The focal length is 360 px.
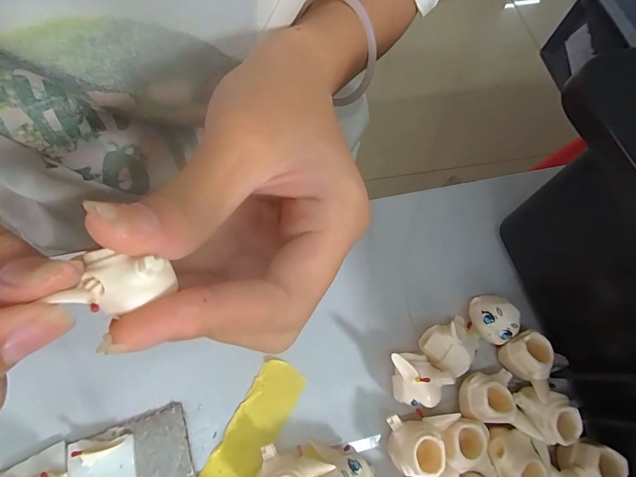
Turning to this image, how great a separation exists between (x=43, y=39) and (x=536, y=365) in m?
0.26

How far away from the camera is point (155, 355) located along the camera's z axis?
15.1cm

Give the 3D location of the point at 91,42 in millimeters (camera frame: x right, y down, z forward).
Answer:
(-109, -94, 171)

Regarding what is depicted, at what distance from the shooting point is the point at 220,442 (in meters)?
0.14

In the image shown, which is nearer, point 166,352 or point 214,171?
point 214,171

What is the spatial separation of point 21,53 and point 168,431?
182 mm

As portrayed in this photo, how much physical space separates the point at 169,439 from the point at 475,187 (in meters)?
0.19

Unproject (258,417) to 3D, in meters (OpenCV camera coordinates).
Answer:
(-0.024, 0.073, 0.146)

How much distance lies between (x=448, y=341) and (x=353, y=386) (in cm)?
4.4

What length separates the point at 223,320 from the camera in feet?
0.29

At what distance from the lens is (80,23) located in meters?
0.17

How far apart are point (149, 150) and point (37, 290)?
0.19 metres

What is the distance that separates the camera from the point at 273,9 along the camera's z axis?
17.1 centimetres

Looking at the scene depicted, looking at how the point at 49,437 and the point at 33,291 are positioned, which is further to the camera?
the point at 49,437

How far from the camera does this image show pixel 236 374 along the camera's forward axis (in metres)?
0.15

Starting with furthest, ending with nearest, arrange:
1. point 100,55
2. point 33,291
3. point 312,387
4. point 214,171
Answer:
point 100,55 → point 312,387 → point 214,171 → point 33,291

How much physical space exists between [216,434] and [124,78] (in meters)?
0.18

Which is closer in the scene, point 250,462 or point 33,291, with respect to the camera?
point 33,291

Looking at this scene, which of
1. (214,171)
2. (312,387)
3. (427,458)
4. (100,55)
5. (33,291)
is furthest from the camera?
(100,55)

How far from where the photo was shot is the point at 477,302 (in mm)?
157

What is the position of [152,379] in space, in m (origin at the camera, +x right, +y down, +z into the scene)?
(-0.069, 0.059, 0.148)

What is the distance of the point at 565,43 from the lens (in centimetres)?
56.4

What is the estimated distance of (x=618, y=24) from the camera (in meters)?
0.47
